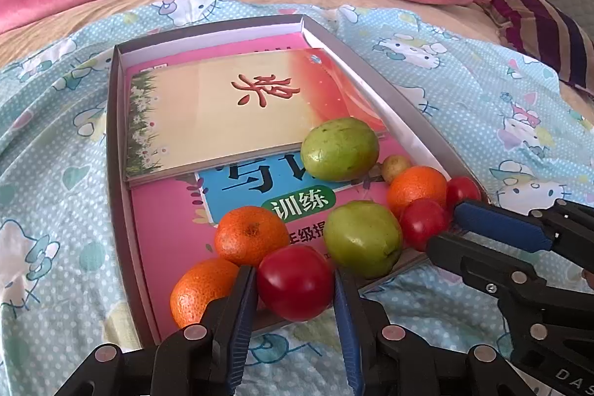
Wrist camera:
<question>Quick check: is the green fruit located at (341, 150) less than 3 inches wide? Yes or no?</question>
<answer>Yes</answer>
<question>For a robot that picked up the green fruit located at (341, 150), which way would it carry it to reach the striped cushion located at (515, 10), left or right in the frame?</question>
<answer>Right</answer>
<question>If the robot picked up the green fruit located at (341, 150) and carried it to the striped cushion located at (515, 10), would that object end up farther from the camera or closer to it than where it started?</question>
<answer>Farther</answer>
